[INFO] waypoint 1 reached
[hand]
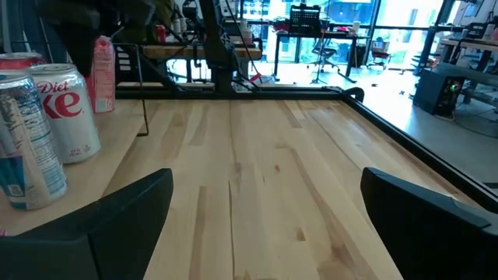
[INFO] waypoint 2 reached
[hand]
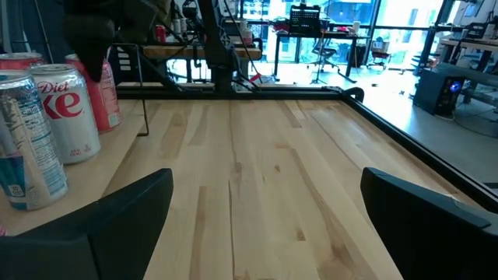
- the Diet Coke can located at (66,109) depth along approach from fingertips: 0.197 m.
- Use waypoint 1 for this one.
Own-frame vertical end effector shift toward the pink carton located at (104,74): Up.
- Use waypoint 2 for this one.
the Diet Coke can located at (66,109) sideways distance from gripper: 0.226 m to the left.
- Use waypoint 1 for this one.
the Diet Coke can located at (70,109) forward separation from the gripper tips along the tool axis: 0.200 m.
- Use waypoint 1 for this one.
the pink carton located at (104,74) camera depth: 0.390 m.
